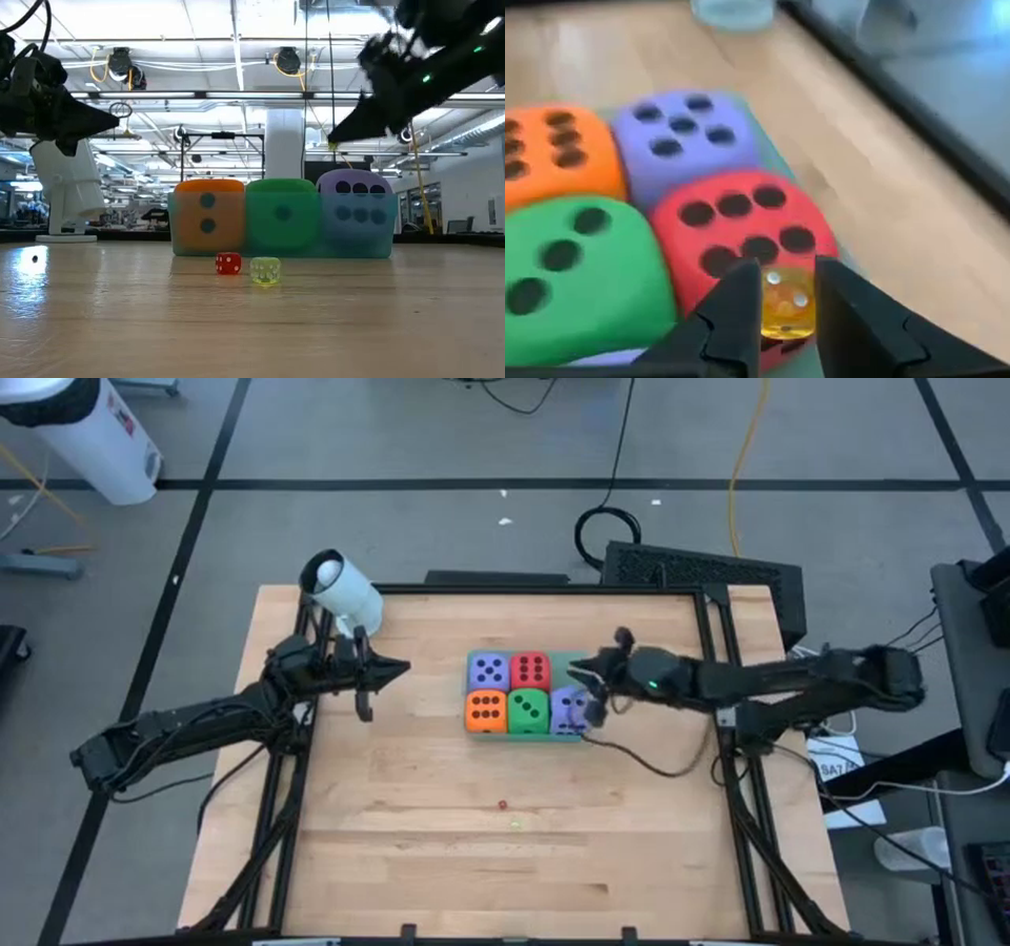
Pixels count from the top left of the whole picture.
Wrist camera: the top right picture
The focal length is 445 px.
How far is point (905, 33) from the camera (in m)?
2.397
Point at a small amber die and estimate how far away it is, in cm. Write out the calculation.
Location: (788, 301)
Endpoints: (788, 268), (788, 340)
Apparent size = 340 - 268 = 72 px
Actual size ~ 1.6 cm
Distance = focal length * actual size / apparent size = 445 * 1.6 / 72 = 9.9 cm
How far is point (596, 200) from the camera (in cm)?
19.7
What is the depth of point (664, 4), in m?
0.540
